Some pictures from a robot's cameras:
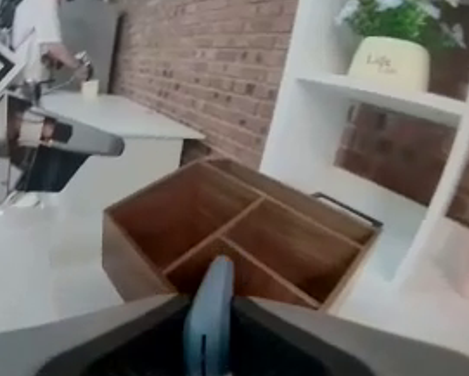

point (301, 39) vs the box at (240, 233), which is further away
point (301, 39)

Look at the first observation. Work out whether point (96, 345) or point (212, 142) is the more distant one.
point (212, 142)

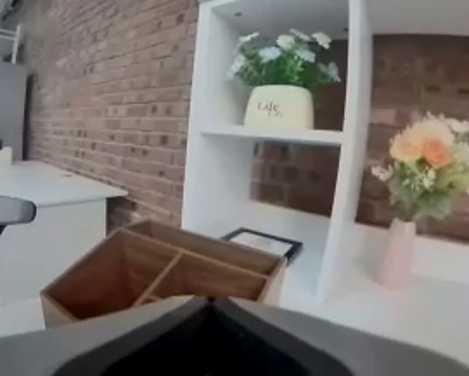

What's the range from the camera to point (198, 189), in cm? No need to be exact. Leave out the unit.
51

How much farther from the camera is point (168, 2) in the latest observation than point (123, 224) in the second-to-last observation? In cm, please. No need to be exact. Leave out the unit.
64

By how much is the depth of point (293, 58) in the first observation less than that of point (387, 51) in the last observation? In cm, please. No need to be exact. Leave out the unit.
13

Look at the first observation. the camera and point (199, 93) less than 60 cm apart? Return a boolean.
false

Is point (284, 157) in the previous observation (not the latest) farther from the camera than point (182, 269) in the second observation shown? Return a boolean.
true

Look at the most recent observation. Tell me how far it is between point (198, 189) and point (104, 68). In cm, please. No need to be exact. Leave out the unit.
104

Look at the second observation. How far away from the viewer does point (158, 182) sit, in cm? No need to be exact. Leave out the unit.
100

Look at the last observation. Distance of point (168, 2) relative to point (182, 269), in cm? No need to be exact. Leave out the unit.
105

